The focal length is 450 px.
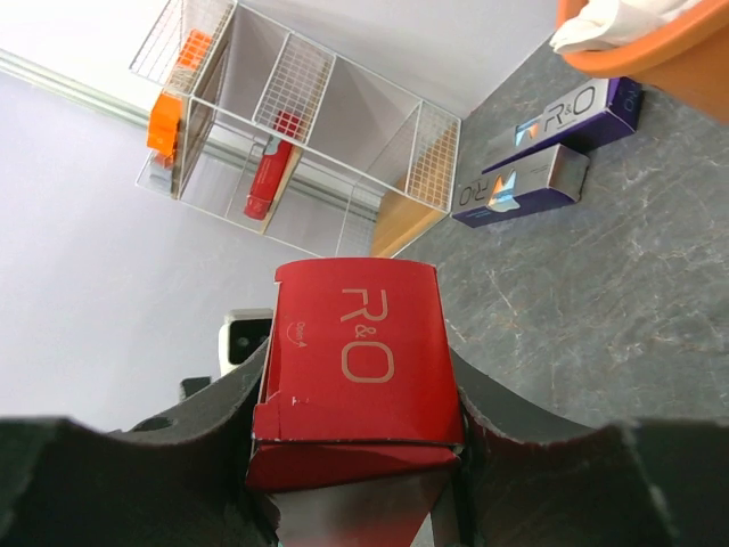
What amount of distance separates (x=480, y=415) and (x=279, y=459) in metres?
0.037

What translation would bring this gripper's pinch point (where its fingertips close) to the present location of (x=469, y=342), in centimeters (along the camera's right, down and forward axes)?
(13.0, 6.0, 38.3)

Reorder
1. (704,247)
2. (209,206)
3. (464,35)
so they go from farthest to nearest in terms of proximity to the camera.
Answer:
(209,206)
(464,35)
(704,247)

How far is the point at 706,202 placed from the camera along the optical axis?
0.320 meters

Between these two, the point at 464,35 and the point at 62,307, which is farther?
the point at 62,307

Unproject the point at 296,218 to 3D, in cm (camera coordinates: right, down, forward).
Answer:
(-14.8, -12.7, 100.7)

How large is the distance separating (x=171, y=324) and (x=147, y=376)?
0.104 m

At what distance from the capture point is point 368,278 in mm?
105

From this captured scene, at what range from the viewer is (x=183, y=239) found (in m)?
0.903

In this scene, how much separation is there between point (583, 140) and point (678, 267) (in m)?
0.172

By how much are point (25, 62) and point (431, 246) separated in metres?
0.860

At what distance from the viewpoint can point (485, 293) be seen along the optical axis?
1.758ft

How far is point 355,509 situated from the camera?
9.5 cm

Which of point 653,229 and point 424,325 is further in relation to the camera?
point 653,229

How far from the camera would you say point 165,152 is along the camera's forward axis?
66.8 centimetres

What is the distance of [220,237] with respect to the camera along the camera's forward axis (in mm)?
931

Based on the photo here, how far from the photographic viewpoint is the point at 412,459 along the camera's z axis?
8.3cm

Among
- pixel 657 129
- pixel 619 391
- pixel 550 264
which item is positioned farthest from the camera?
pixel 550 264

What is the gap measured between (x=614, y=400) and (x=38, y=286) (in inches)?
35.31

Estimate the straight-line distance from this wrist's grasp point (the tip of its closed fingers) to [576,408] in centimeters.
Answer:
29.2

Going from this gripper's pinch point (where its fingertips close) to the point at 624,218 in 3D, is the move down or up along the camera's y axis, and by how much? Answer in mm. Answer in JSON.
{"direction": "up", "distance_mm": 69}

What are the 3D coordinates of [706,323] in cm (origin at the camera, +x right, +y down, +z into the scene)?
(22.8, 3.2, 29.2)

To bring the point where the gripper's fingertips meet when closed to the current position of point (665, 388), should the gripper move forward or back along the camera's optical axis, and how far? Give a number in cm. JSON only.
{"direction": "forward", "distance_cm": 15.4}

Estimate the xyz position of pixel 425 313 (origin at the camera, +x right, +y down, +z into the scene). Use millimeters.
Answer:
(14, 9, 101)

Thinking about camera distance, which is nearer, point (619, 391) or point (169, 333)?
point (619, 391)

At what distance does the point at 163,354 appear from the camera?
830 mm

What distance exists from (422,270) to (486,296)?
445mm
